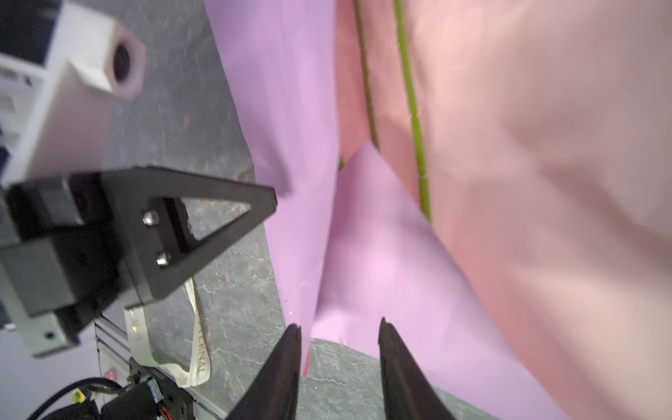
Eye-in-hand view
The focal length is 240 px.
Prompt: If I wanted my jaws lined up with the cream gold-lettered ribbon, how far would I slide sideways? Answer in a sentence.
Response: Relative to the jaws, the side-to-side position of the cream gold-lettered ribbon is 0.187 meters left.

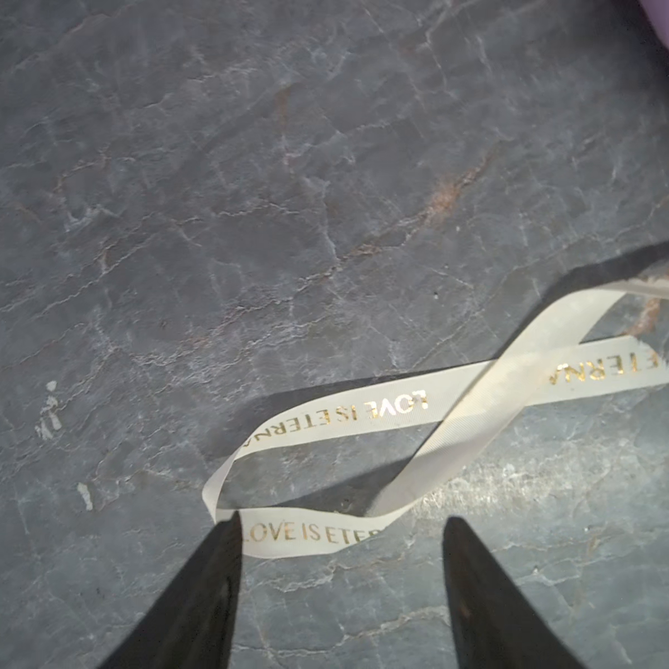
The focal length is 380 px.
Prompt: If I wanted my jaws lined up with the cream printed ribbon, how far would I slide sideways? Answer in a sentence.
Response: Relative to the jaws, the side-to-side position of the cream printed ribbon is 0.115 meters right.

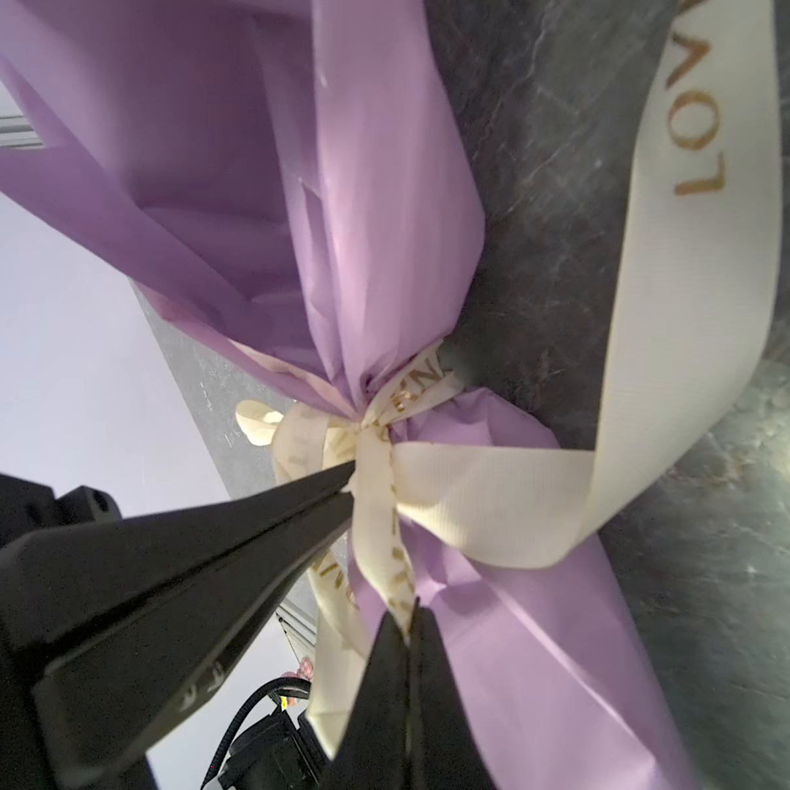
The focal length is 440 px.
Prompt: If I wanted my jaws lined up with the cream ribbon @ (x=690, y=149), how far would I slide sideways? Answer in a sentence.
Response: Relative to the jaws, the side-to-side position of the cream ribbon @ (x=690, y=149) is 0.055 meters right.

